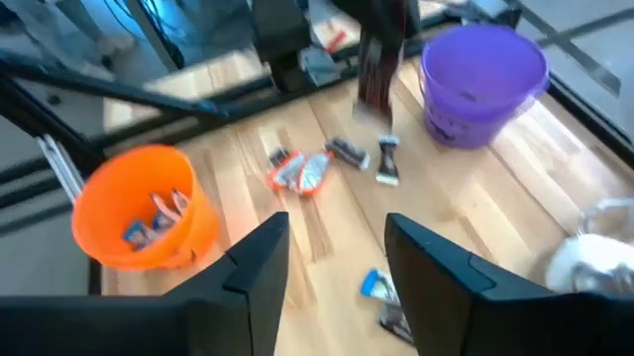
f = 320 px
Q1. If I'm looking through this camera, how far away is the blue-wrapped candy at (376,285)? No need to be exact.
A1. 0.38 meters.

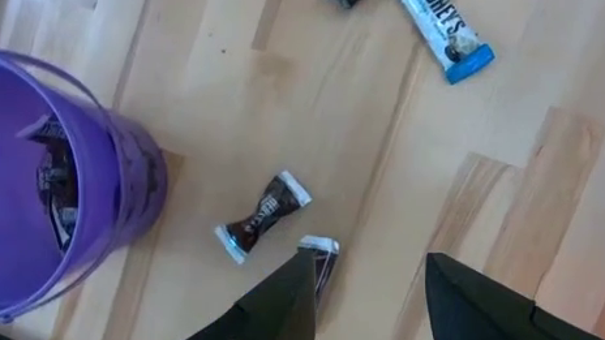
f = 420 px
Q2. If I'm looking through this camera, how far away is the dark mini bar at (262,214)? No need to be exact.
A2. 0.31 meters.

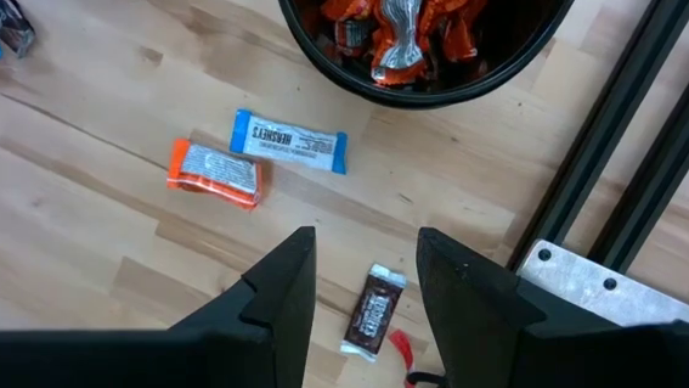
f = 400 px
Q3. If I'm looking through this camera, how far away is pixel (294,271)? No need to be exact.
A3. 0.08 meters.

